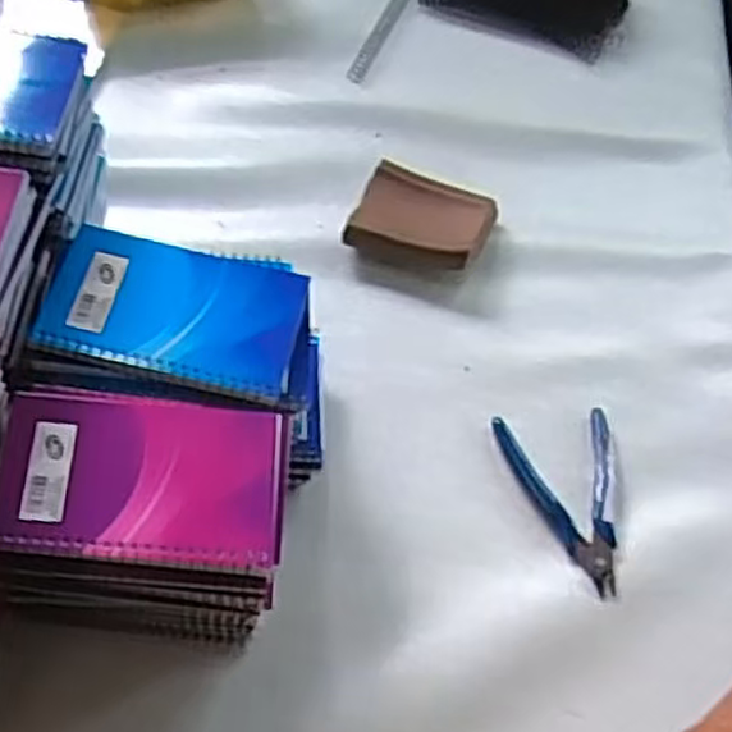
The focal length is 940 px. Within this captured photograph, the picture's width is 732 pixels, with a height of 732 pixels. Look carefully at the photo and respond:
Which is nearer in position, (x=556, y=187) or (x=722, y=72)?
(x=556, y=187)

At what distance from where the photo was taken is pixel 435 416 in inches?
24.03

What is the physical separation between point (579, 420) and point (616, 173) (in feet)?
0.746

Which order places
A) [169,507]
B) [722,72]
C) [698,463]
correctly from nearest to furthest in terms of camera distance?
[169,507] → [698,463] → [722,72]

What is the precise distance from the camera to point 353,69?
77.8cm

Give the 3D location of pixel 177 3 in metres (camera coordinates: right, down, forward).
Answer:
(-0.164, -0.311, 0.794)

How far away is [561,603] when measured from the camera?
0.544m

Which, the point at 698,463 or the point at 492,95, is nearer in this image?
the point at 698,463

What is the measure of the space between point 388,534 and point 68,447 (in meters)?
0.207

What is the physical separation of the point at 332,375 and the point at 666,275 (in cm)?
25.4

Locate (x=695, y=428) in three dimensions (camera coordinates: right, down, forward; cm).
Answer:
(20.1, 4.0, 63.0)

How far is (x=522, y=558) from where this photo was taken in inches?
21.90

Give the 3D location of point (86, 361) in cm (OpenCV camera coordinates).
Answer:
(-14.3, -0.2, 46.0)

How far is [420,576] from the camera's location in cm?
54.2

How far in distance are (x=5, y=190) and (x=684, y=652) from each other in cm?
43.1

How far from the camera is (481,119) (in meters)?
0.762

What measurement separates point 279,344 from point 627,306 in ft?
0.983

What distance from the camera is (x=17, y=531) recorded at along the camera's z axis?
1.319 feet

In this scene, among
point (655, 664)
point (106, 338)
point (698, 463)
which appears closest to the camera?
point (106, 338)

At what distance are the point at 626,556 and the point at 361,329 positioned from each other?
0.214 metres

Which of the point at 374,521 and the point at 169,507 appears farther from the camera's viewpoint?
the point at 374,521

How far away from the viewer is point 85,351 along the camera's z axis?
18.09 inches

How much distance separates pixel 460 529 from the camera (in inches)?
22.13
